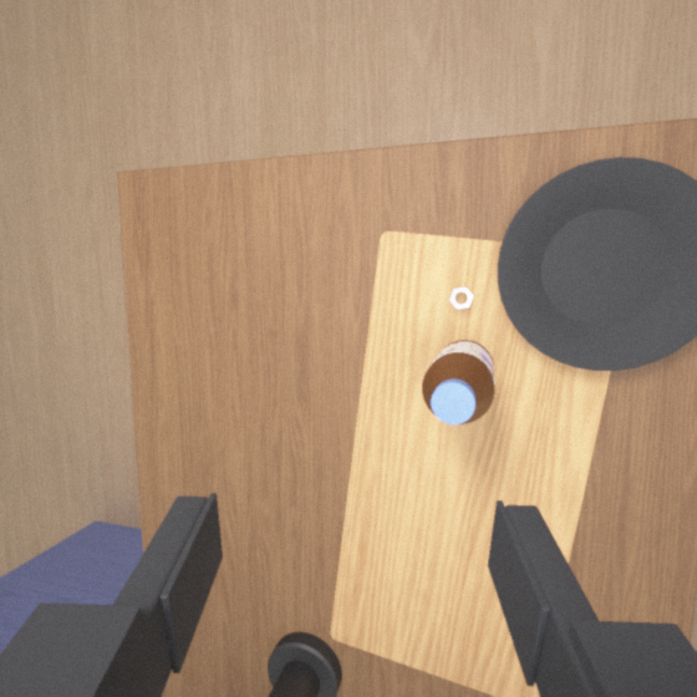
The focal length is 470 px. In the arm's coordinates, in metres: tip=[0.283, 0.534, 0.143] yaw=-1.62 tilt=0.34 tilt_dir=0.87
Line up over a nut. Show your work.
Nut: at (459, 305)
Going straight down, the gripper lands at: (443, 371)
Error right in the picture ~ 0.003 m
Error up in the picture ~ 0.045 m
Picture right, in the arm's axes = (cos(yaw), sin(yaw)) = (cos(-1.62), sin(-1.62)) = (-0.049, -0.999)
Picture up, in the arm's axes = (-sin(yaw), cos(yaw)) = (0.999, -0.049)
Move = error right * picture right + error up * picture up = 0.003 * (-0.049, -0.999) + 0.045 * (0.999, -0.049) = (0.045, -0.005) m
Goal = tip + move = (0.283, 0.534) + (0.045, -0.005) = (0.328, 0.529) m
Distance to move = sqrt(0.045**2 + (-0.005)**2) = 0.045 m
Lined up to begin with (within 0.02 m)? 0.045 >= 0.02, so no
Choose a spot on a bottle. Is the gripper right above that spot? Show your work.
Bottle: at (459, 382)
Going straight down, the gripper lands at: (443, 371)
Error right in the picture ~ 0.013 m
Error up in the picture ~ -0.002 m
Picture right, in the arm's axes = (cos(yaw), sin(yaw)) = (cos(-1.62), sin(-1.62)) = (-0.049, -0.999)
Picture up, in the arm's axes = (-sin(yaw), cos(yaw)) = (0.999, -0.049)
Move = error right * picture right + error up * picture up = 0.013 * (-0.049, -0.999) + (-0.002) * (0.999, -0.049) = (-0.003, -0.013) m
Goal = tip + move = (0.283, 0.534) + (-0.003, -0.013) = (0.280, 0.521) m
Distance to move = sqrt((-0.003)**2 + (-0.013)**2) = 0.013 m
Lined up (within 0.02 m)? 0.013 < 0.02, so yes
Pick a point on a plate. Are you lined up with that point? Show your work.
Plate: at (604, 264)
Going straight down, the gripper lands at: (443, 371)
Error right in the picture ~ 0.126 m
Error up in the picture ~ 0.085 m
Picture right, in the arm's axes = (cos(yaw), sin(yaw)) = (cos(-1.62), sin(-1.62)) = (-0.049, -0.999)
Picture up, in the arm's axes = (-sin(yaw), cos(yaw)) = (0.999, -0.049)
Move = error right * picture right + error up * picture up = 0.126 * (-0.049, -0.999) + 0.085 * (0.999, -0.049) = (0.079, -0.130) m
Goal = tip + move = (0.283, 0.534) + (0.079, -0.130) = (0.362, 0.404) m
Distance to move = sqrt(0.079**2 + (-0.130)**2) = 0.152 m
Lined up (within 0.02 m)? 0.152 >= 0.02, so no
